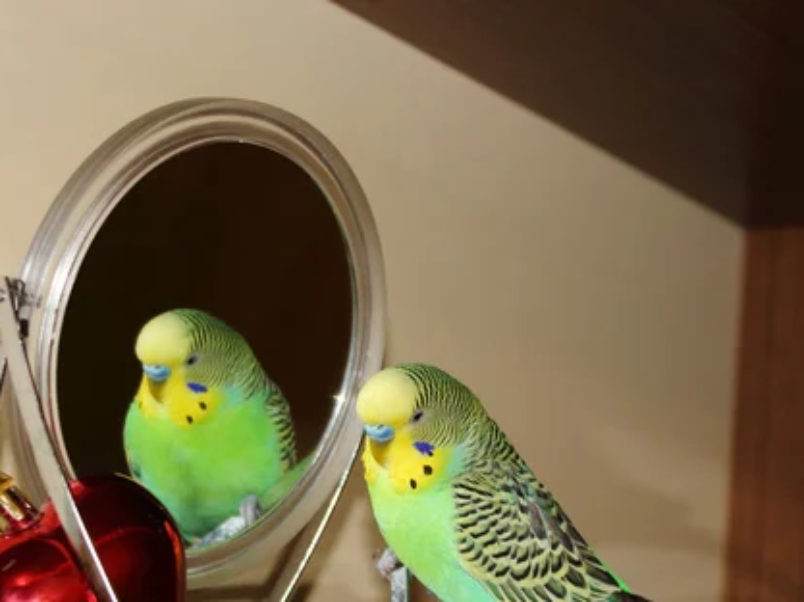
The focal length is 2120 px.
Query: I'd like the distance from the camera to the red heart ornament.
Result: 23.8 inches
Query: For point x=737, y=68 and point x=112, y=348, which is farther from the camera?
Result: Point x=737, y=68
Query: The green budgie near x=515, y=547 is how far from the red heart ornament near x=64, y=595?
Result: 5.2 inches
